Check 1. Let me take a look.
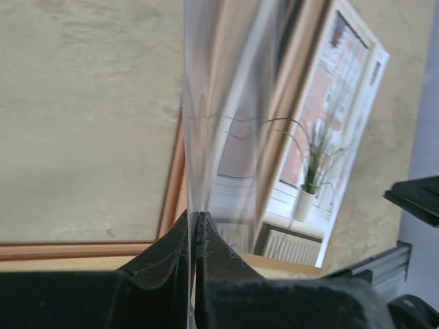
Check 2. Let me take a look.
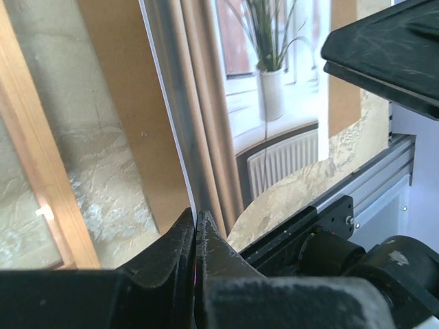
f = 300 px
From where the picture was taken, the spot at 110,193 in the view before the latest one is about 0.276 m away.
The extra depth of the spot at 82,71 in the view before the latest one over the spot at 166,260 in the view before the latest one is 0.165 m.
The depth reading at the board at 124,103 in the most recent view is 0.207 m.
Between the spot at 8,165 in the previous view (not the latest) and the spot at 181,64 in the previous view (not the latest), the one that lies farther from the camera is the spot at 181,64 in the previous view (not the latest).
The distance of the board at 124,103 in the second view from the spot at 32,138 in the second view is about 0.065 m.
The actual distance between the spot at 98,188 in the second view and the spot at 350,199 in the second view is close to 0.344 m.
